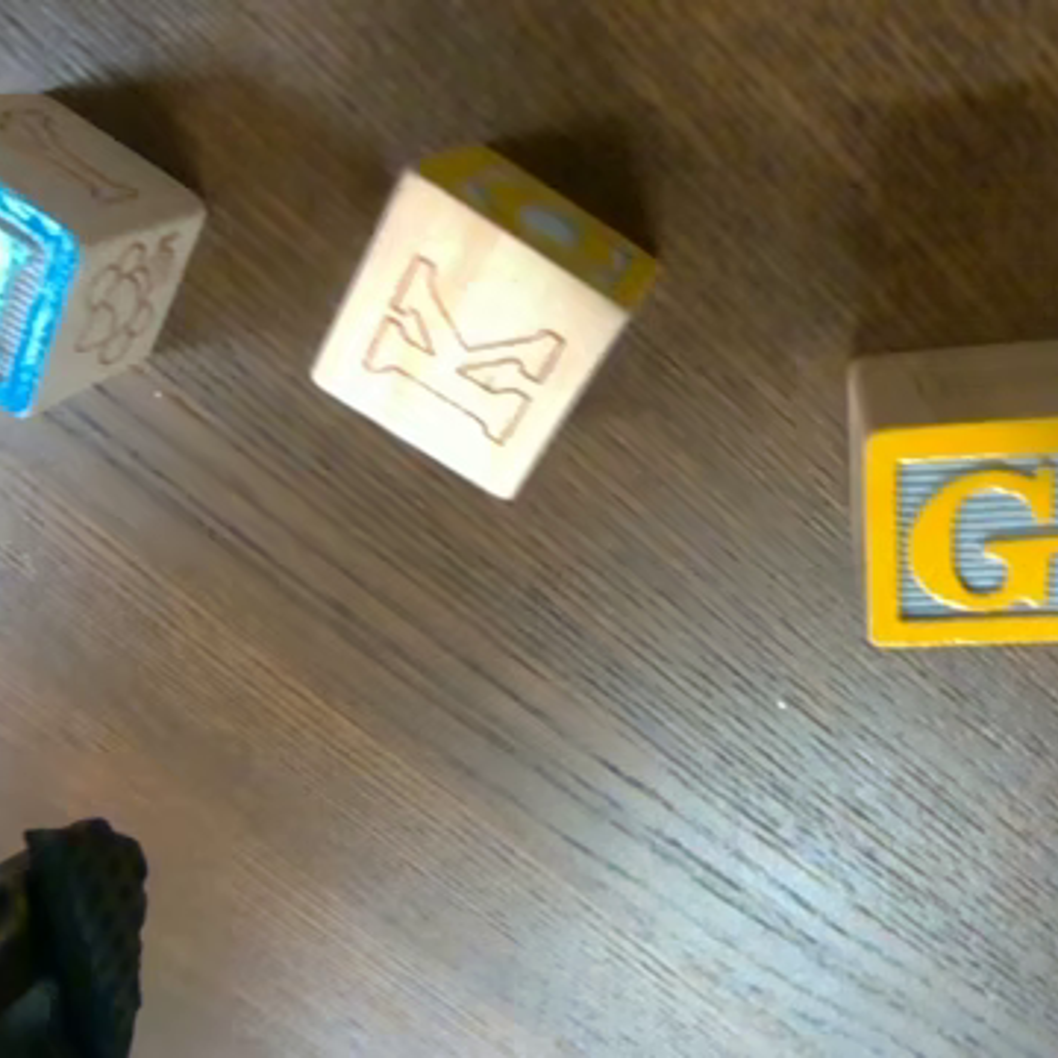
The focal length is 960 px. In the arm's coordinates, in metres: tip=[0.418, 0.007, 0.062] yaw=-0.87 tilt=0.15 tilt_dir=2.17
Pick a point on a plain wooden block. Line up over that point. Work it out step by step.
Plain wooden block: at (501, 289)
Where the gripper would land: (670, 558)
Offset right in the image ≈ -0.019 m
Offset up in the image ≈ 0.049 m
Image right, in the arm's axes = (cos(yaw), sin(yaw)) = (cos(-0.87), sin(-0.87)) = (0.645, -0.764)
Image up, in the arm's axes = (-sin(yaw), cos(yaw)) = (0.764, 0.645)
Move = offset right · image right + offset up · image up = -0.019 · (0.645, -0.764) + 0.049 · (0.764, 0.645) = (0.025, 0.046) m
Target = tip + move = (0.418, 0.007) + (0.025, 0.046) = (0.443, 0.053) m
Distance to move = √(0.025² + 0.046²) = 0.052 m
Lined up before moving (within 0.02 m)? 0.052 ≥ 0.02, so no
